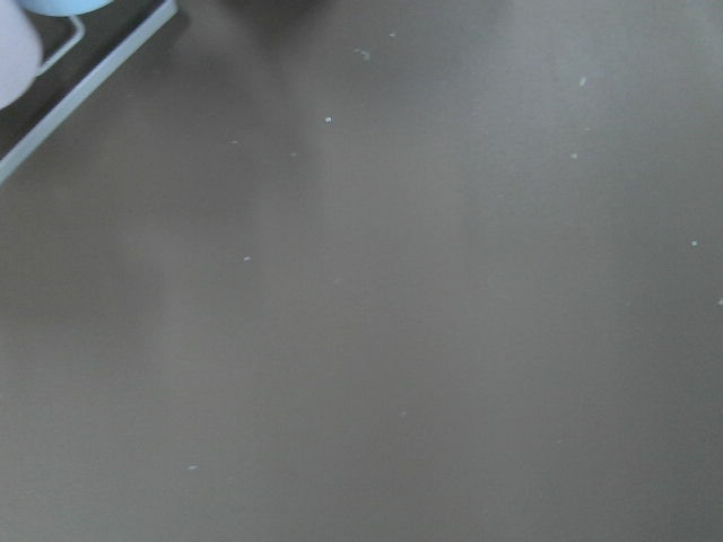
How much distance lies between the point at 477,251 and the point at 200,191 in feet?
0.627

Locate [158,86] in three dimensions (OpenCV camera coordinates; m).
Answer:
(-0.134, -0.124, 0.345)

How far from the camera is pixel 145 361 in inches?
12.89

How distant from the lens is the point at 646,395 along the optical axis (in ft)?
1.233

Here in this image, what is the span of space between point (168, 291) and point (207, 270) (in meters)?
0.027

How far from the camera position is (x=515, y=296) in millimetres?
368

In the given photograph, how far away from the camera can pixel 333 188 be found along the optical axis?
35.7 centimetres

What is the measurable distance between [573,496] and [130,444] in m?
0.293

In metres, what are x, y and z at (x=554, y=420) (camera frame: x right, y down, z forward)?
(0.133, 0.101, 0.363)

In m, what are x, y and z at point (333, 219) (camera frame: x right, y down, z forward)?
(-0.019, -0.037, 0.354)

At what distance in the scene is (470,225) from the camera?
369 mm

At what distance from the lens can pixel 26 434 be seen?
0.313m

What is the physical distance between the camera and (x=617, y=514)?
0.363 metres

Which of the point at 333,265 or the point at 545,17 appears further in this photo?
the point at 545,17

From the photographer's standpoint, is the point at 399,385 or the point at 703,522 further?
the point at 703,522

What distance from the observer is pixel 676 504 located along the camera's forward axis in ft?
1.217

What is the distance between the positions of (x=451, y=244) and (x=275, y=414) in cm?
16.4

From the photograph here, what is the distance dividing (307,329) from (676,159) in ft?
1.003

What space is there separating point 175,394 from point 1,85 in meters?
0.191

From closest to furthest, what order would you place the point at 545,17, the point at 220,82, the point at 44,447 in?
the point at 44,447 → the point at 220,82 → the point at 545,17

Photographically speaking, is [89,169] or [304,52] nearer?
[89,169]

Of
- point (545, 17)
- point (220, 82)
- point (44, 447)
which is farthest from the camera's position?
point (545, 17)

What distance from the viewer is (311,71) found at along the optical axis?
1.188 feet
